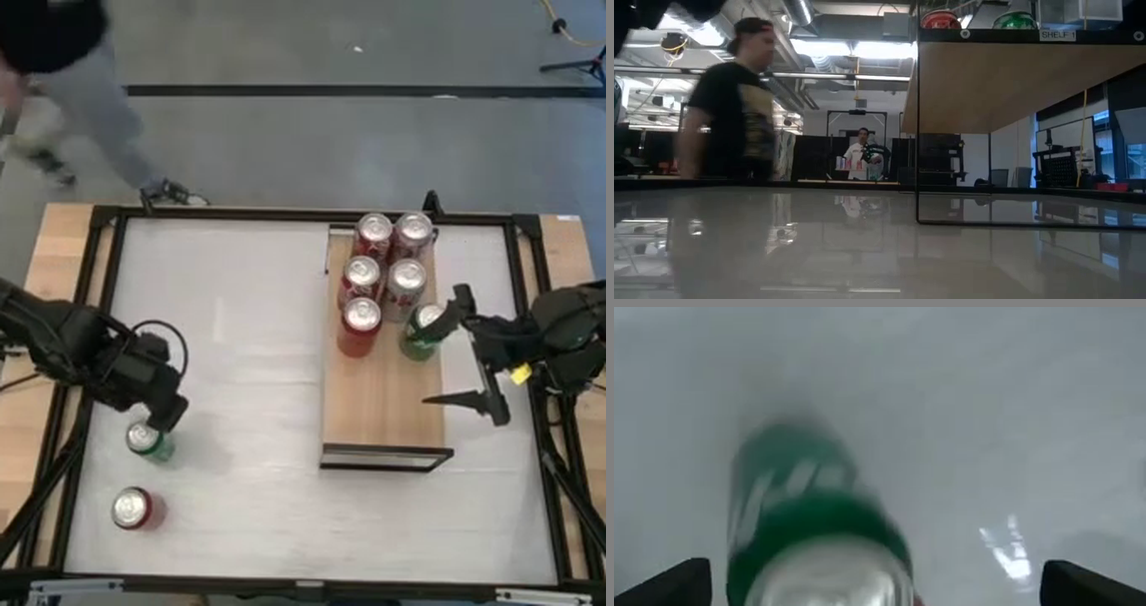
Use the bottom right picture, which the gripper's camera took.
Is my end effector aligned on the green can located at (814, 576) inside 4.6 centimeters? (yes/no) yes
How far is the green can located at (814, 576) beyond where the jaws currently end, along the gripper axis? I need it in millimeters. 37
